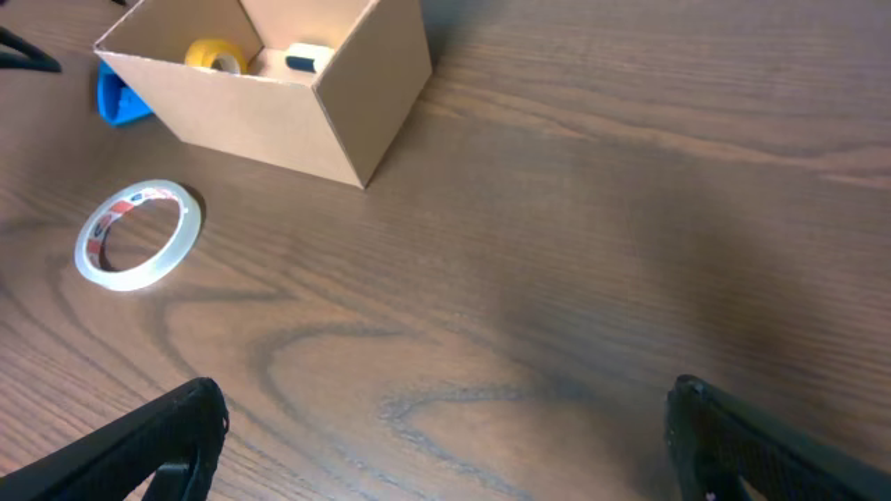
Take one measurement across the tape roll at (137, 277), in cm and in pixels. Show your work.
Physical size ≈ 9.2 cm
Edges: (92, 280), (184, 189)
Apparent size = √((184 - 92)² + (280 - 189)²) = 129 px
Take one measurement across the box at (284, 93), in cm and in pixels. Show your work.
Physical size ≈ 21.6 cm
Edges: (137, 93), (418, 93)
Apparent size = 418 - 137 = 281 px
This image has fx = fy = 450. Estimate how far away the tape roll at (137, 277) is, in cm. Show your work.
Depth = focal length × physical size / apparent size = 450 × 9.2 / 129 = 32.1 cm
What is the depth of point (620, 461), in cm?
22.9
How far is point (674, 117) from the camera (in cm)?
33.1
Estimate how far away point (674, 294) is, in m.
0.267
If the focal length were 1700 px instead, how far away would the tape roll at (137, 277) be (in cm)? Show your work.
Depth = focal length × physical size / apparent size = 1700 × 9.2 / 129 = 121.2 cm
